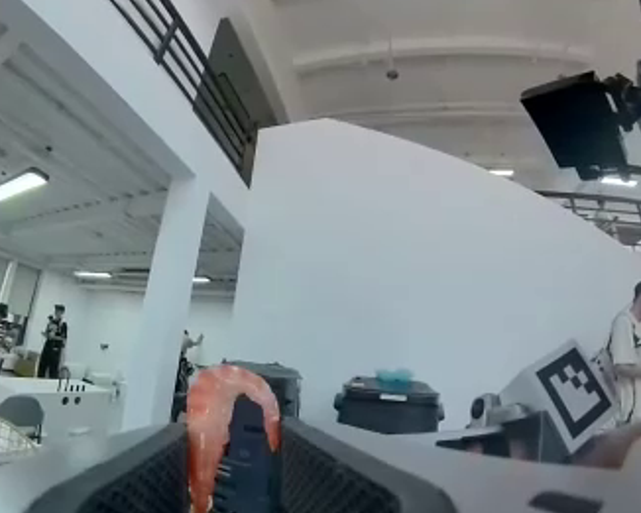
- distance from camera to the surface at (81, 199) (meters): 2.557
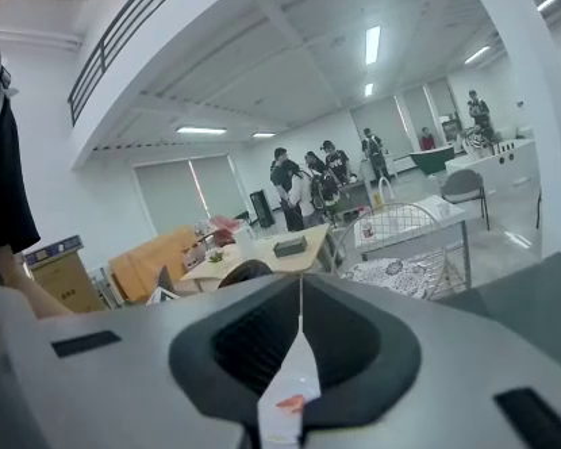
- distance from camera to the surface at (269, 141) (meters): 5.128
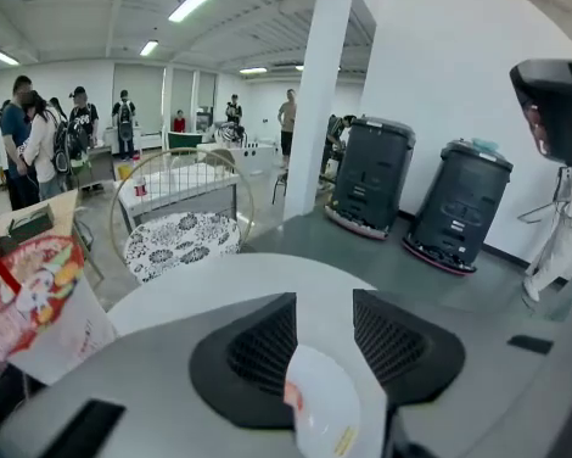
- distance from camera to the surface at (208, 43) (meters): 2.647
